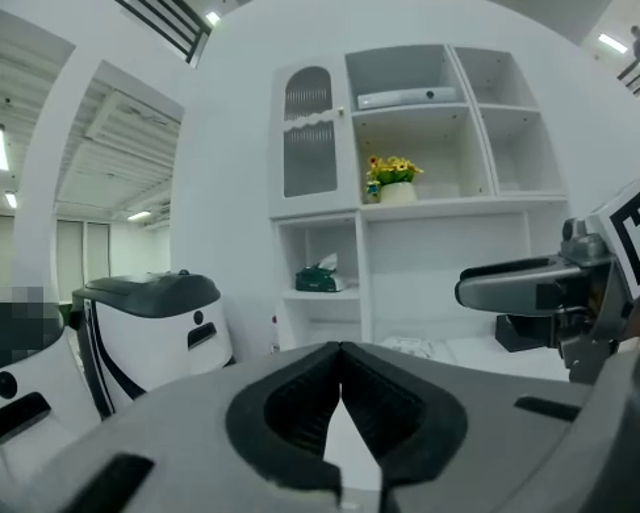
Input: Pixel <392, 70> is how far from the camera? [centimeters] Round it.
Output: 58
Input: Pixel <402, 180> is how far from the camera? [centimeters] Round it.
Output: 57
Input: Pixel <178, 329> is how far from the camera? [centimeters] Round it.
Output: 60
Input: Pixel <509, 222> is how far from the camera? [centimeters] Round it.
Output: 57
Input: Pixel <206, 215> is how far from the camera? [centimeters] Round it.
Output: 110
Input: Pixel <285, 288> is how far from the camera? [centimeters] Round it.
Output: 67
